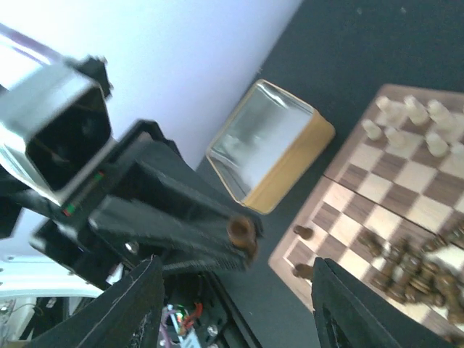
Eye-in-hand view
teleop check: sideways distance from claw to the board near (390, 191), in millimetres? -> right 170
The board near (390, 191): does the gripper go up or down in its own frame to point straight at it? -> down
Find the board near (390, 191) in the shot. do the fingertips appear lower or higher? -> lower
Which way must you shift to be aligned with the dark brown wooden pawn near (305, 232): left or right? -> right
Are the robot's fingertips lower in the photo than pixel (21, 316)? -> no
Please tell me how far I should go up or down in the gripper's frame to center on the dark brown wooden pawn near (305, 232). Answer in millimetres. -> down 147
